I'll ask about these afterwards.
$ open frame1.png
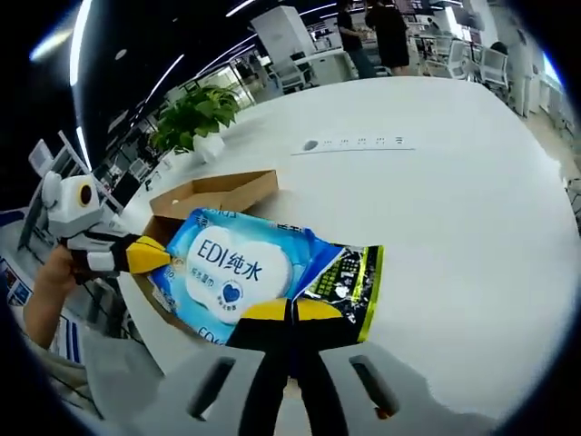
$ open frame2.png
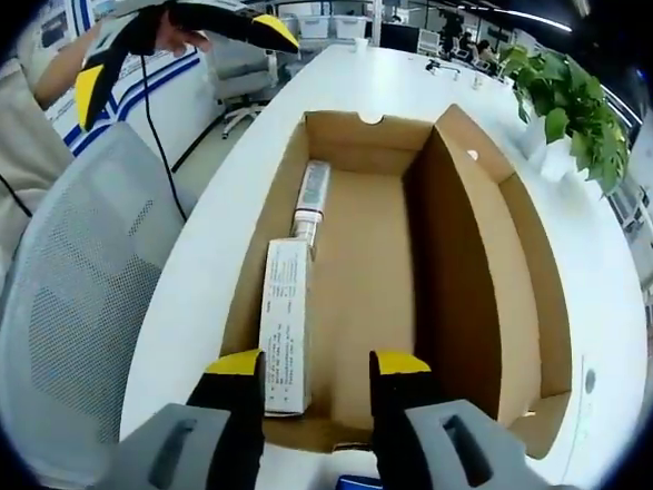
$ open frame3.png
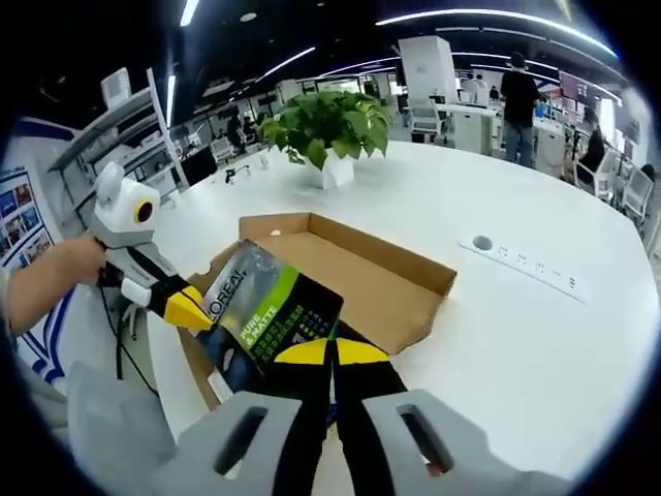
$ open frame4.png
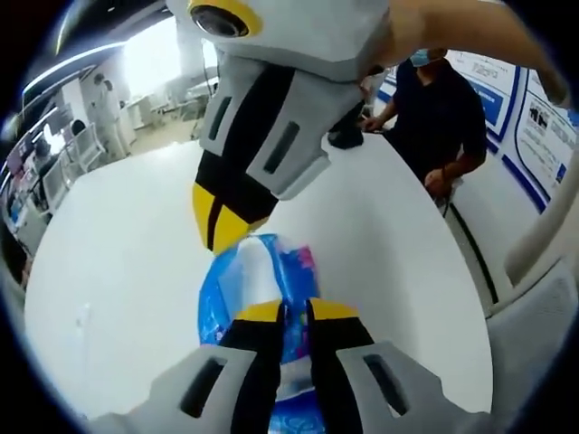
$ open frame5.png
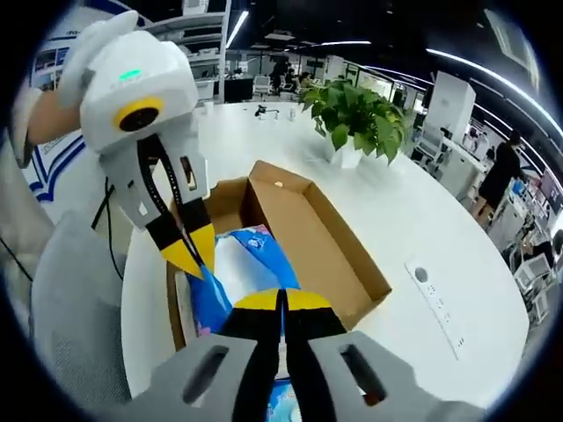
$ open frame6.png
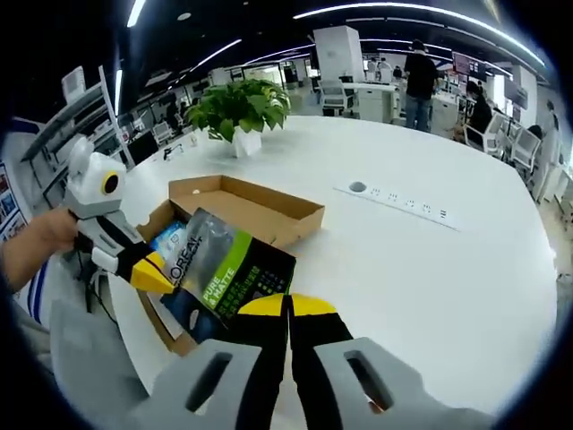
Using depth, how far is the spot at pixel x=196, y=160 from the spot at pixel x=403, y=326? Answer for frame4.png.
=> The spot at pixel x=196, y=160 and the spot at pixel x=403, y=326 sit about 446 millimetres from each other.
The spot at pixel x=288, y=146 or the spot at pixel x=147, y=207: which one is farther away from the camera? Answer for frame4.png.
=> From the camera's viewpoint, the farther of the spot at pixel x=288, y=146 and the spot at pixel x=147, y=207 is the spot at pixel x=147, y=207.
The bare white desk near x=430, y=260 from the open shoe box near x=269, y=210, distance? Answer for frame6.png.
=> Measured point to point, the bare white desk near x=430, y=260 and the open shoe box near x=269, y=210 are 317 millimetres apart.
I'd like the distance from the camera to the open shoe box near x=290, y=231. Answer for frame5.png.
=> Looking through the camera, the open shoe box near x=290, y=231 is about 287 millimetres away.
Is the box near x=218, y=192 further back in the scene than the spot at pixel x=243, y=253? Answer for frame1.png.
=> Yes.
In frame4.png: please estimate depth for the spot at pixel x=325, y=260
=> The spot at pixel x=325, y=260 is at a depth of 209 millimetres.
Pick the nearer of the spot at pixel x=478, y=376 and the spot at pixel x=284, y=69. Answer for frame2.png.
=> Between the spot at pixel x=478, y=376 and the spot at pixel x=284, y=69, the one more in the foreground is the spot at pixel x=478, y=376.
